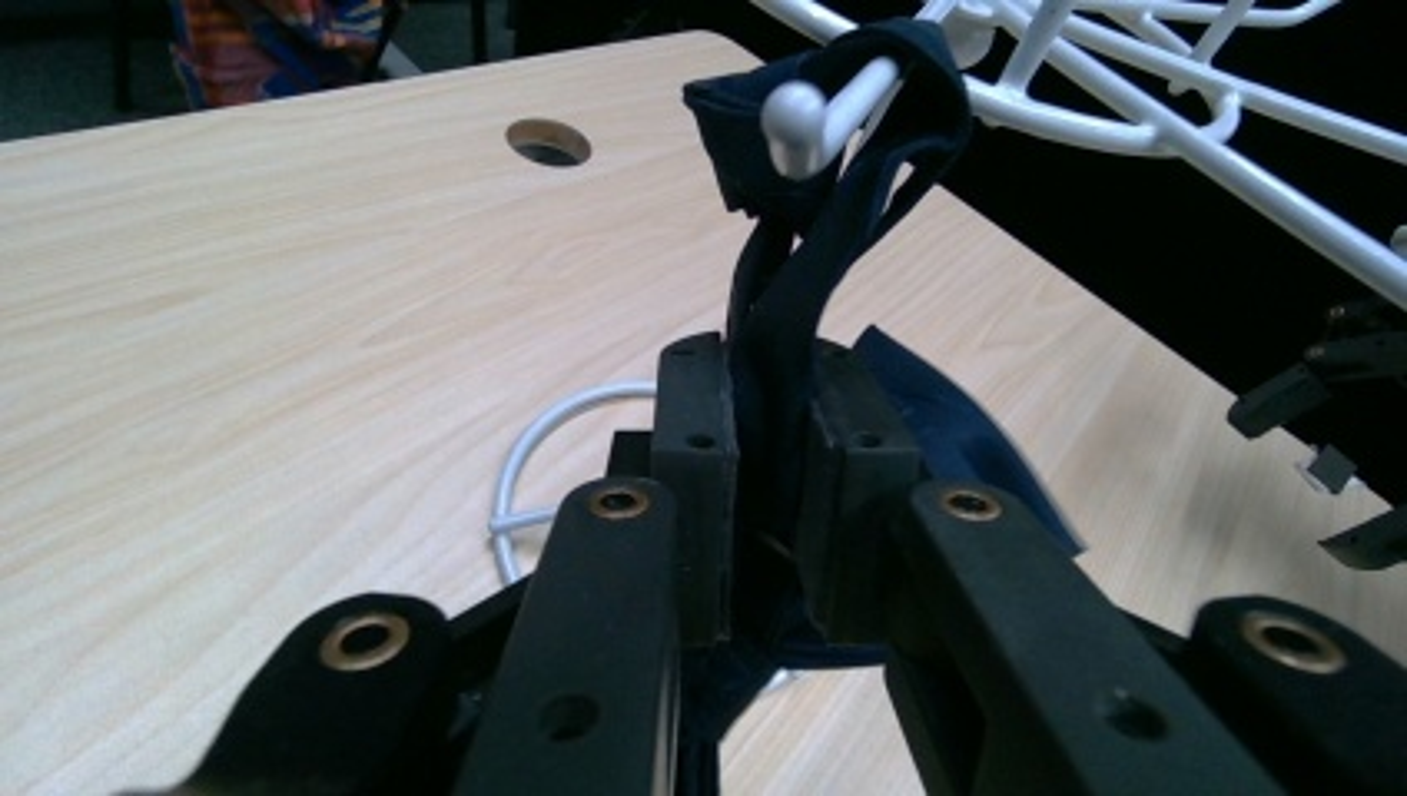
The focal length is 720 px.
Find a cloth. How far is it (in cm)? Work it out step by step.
Position in the image: (260, 48)
Opposite edges: (174, 54), (376, 54)
Apparent size = 376 - 174 = 202 px
True size ~ 23.2 cm
Depth = focal length * true size / apparent size = 720 * 23.2 / 202 = 82.7 cm
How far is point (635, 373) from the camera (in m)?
0.328
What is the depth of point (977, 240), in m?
0.511
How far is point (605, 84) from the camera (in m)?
0.493
